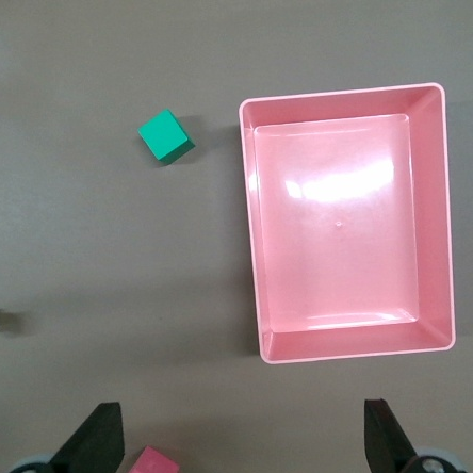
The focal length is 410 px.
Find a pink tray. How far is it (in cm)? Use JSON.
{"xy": [347, 167], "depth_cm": 57.6}
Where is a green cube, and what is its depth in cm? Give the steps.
Location: (163, 132)
Edge pixels: (152, 119), (179, 156)
Span in pixels = √((179 − 152)² + (156 − 119)²) = 46 px
True span ≈ 5.7 cm
Distance = focal length × true span ÷ span in pixels = 410 × 5.7 ÷ 46 = 50.8 cm
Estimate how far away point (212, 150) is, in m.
0.577
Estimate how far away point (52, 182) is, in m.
0.586
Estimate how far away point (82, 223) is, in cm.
59.2
